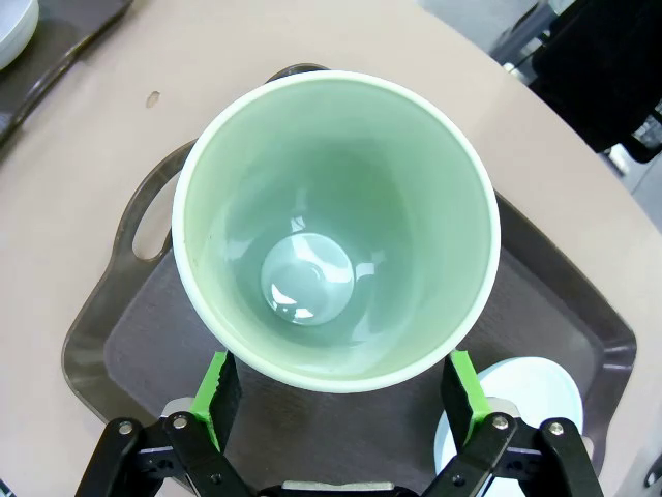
Of point (600,268) and point (386,241), nearest the camera position is point (386,241).
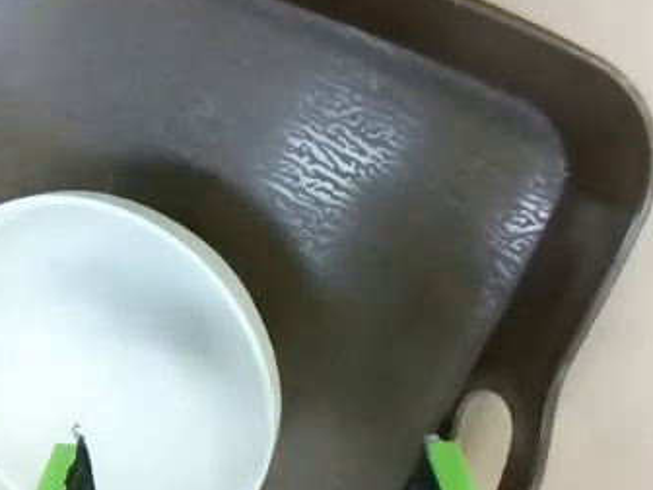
Of point (238,228) and point (597,168), nearest the camera position is point (597,168).
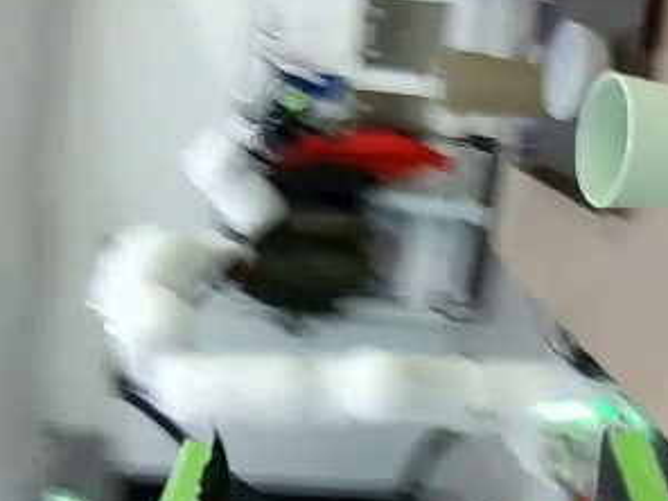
Of point (569,183) and point (436,380), nearest the camera position is point (569,183).
